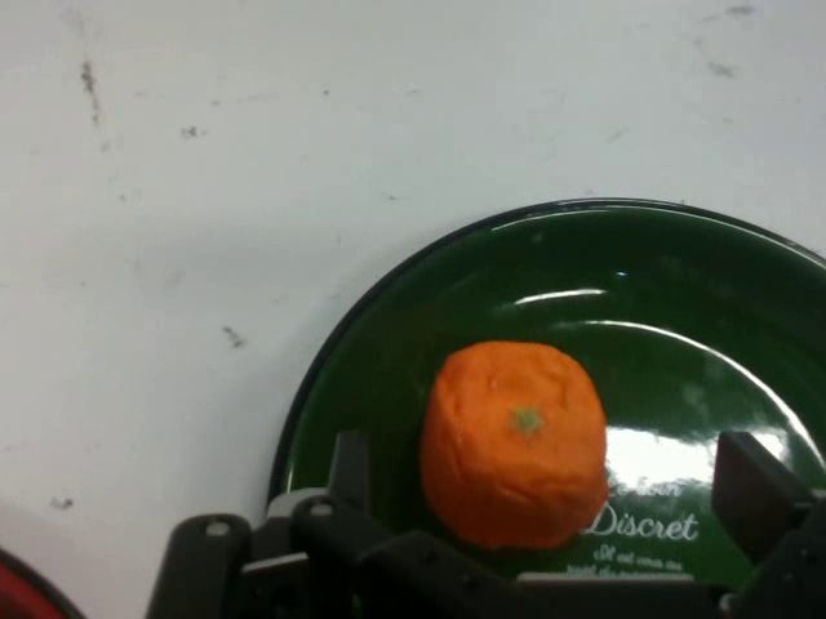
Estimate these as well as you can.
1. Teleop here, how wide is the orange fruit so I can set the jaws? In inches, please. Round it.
2
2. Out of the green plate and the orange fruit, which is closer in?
orange fruit
